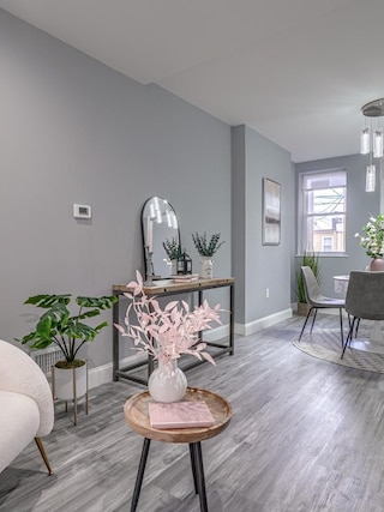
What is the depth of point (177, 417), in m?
1.195
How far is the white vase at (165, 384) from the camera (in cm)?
129.7
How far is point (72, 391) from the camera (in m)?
2.139
